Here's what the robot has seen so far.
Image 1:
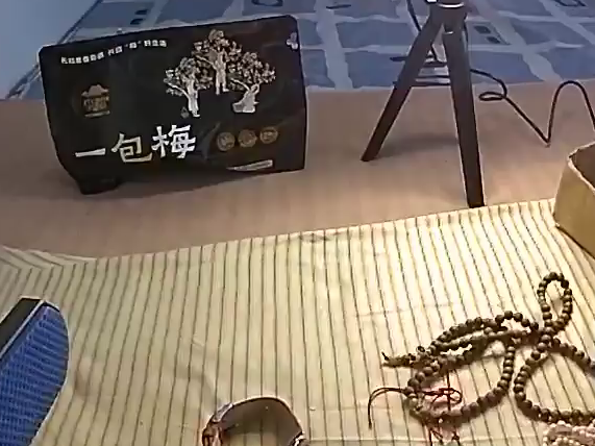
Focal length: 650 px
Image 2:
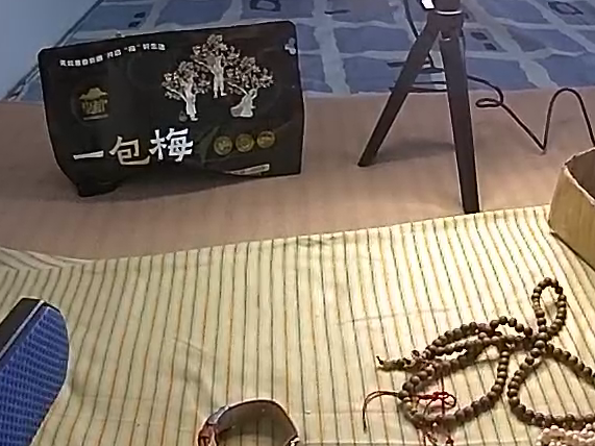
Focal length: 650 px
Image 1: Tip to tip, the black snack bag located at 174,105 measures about 23.6cm.
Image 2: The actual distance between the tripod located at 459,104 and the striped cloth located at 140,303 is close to 31.5cm.
